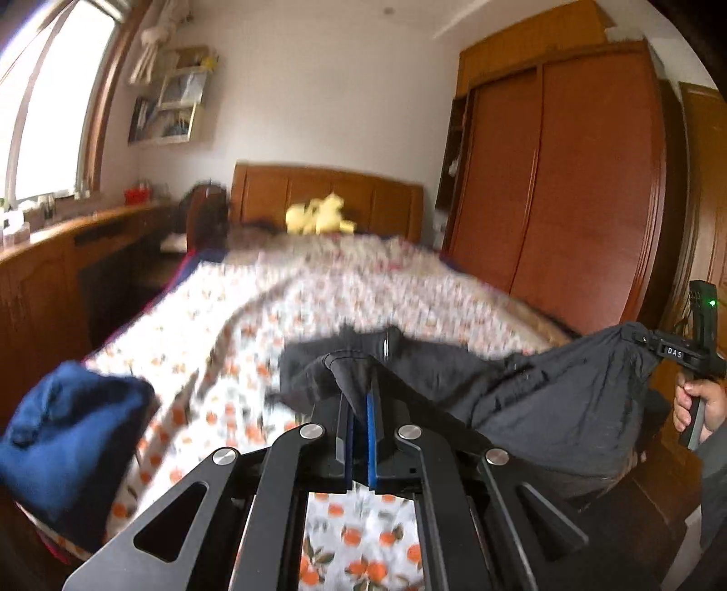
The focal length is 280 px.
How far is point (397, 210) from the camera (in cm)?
212.4
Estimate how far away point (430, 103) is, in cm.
190.3
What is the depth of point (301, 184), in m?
1.894
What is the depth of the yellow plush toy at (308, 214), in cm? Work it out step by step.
Physical span: about 39.0 cm
Edges: (285, 215), (342, 213)
Span in pixels = sqrt((342 - 285)^2 + (215 - 213)^2) = 57 px
Depth = focal length * physical span / span in pixels = 280 * 39.0 / 57 = 191.6 cm
